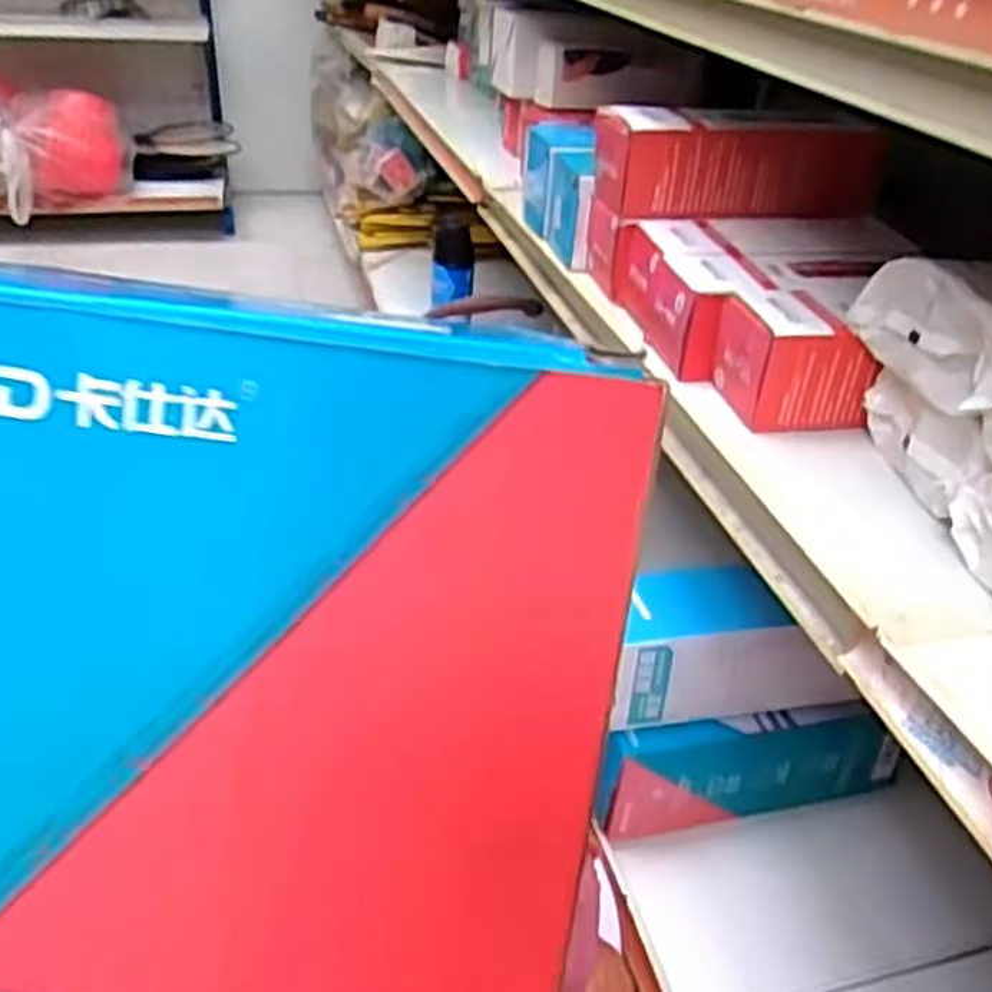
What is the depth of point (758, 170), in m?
0.855
